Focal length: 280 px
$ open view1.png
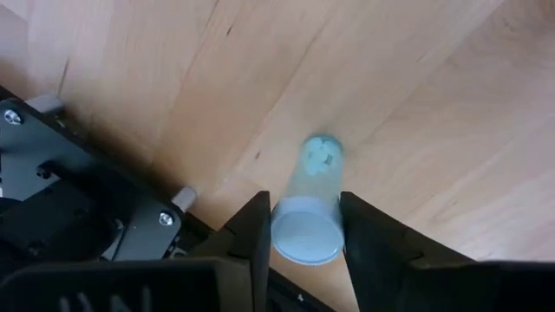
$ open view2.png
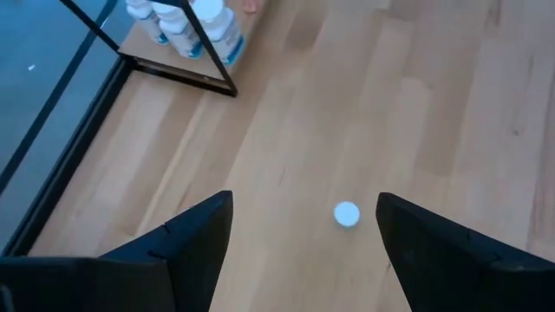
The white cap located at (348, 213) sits 12.0 inches from the camera.
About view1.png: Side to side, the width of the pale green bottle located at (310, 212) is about 0.9 inches.
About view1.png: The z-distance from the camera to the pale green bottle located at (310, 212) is 3.6 inches.
